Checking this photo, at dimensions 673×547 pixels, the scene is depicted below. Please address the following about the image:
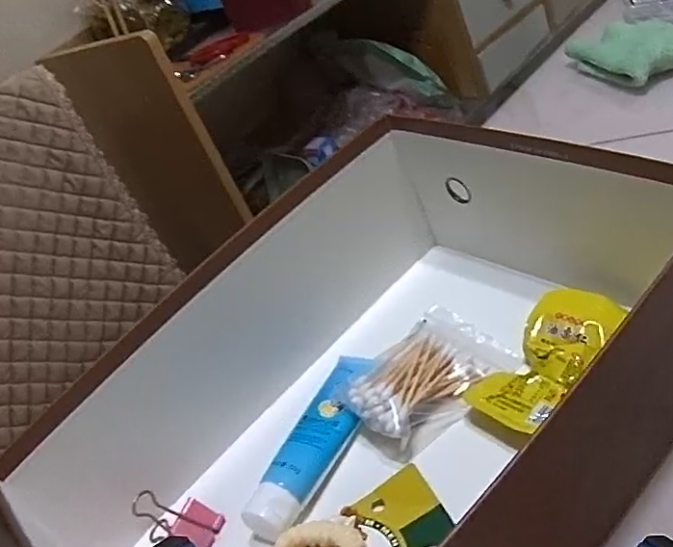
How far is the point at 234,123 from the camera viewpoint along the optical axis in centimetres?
142.7

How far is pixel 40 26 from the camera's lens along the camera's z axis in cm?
111.9

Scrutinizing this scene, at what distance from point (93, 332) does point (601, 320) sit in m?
0.818

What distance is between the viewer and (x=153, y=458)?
428mm

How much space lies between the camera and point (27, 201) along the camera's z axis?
3.103ft

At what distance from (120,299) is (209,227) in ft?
0.570

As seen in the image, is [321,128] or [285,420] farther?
[321,128]

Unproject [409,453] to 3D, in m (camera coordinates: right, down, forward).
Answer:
(0.042, 0.104, 0.406)

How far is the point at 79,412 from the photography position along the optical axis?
389 mm

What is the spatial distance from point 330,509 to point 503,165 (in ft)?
0.756

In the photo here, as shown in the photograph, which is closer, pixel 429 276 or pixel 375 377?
pixel 375 377

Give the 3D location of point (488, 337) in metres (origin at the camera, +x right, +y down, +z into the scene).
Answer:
(0.095, 0.040, 0.445)

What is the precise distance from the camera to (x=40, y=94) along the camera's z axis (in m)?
0.945

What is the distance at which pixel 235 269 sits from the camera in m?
0.437

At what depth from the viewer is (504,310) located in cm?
46.8

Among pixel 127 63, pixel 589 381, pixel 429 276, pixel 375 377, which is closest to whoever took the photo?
pixel 589 381

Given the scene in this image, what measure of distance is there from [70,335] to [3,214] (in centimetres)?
20.4

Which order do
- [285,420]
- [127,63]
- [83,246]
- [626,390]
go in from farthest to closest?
1. [83,246]
2. [127,63]
3. [285,420]
4. [626,390]

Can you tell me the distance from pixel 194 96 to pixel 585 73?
0.507 m

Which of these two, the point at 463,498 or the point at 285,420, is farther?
the point at 285,420

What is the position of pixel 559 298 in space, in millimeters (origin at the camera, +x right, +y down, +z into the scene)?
(134, 13, 418)

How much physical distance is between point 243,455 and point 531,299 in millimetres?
216

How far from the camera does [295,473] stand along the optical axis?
39.5 centimetres
